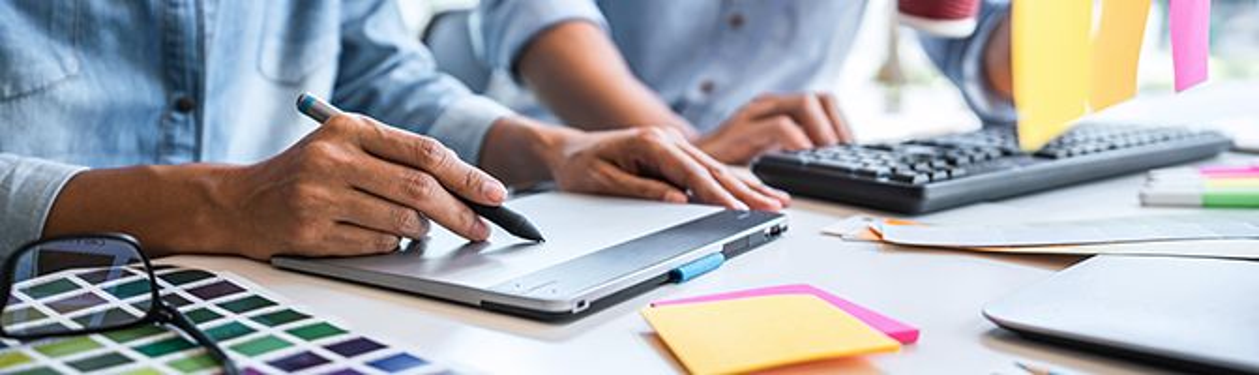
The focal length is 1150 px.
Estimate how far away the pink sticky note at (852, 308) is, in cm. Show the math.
Endpoints: (658, 301), (917, 340)
Physical size ~ 11.3 cm
Size in pixels = sqrt((917 - 658)**2 + (340 - 301)**2) = 262 px
Distance from the camera = focal length * physical size / size in pixels = 1150 * 11.3 / 262 = 49.6 cm
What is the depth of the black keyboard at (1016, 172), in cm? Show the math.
Endpoints: (777, 188), (1223, 136)
Physical size ~ 32.9 cm
Size in pixels = sqrt((1223 - 777)**2 + (188 - 136)**2) = 449 px
Distance from the camera = focal length * physical size / size in pixels = 1150 * 32.9 / 449 = 84.3 cm
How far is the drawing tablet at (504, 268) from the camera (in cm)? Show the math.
Endpoints: (271, 258), (737, 255)
Physical size ~ 23.0 cm
Size in pixels = sqrt((737 - 271)**2 + (258 - 255)**2) = 466 px
Distance from the camera = focal length * physical size / size in pixels = 1150 * 23.0 / 466 = 56.8 cm
